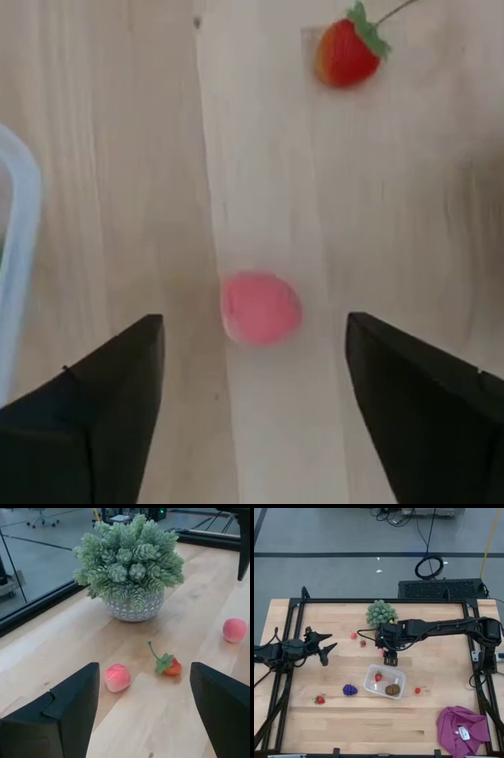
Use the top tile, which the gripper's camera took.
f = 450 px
**Question:** How close are the fingertips to the pink fruit @ 260,307, distance-wise (cm)? Reply in plain English.
**Answer:** The pink fruit @ 260,307 is 6 centimeters away.

